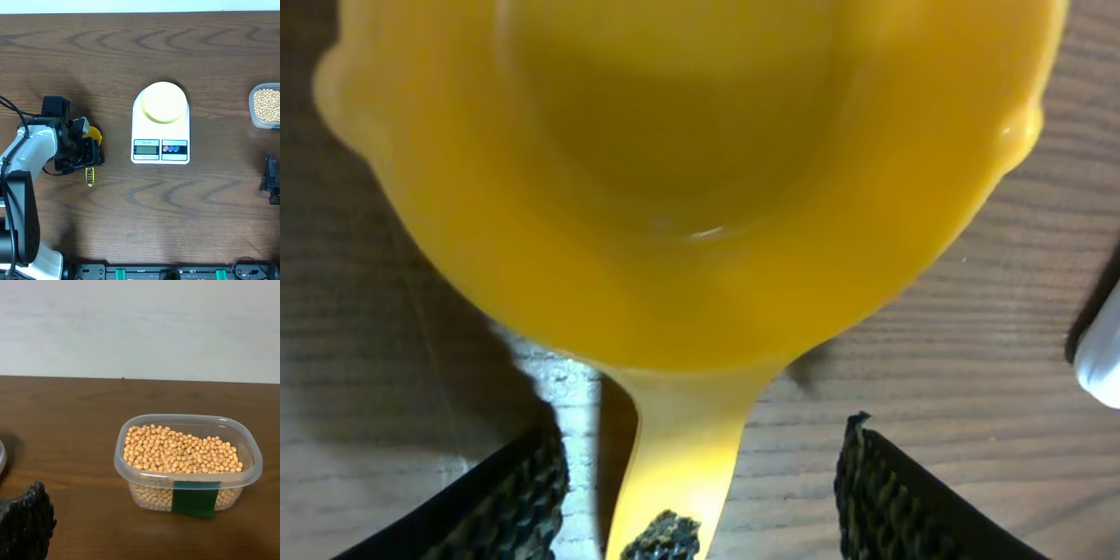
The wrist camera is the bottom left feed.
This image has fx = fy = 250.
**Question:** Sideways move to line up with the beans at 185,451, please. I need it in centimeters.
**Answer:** Right: 1.6 centimetres.

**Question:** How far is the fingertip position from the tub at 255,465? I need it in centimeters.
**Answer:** 18.4 centimetres.

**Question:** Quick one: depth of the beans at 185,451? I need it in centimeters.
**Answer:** 30.3 centimetres.

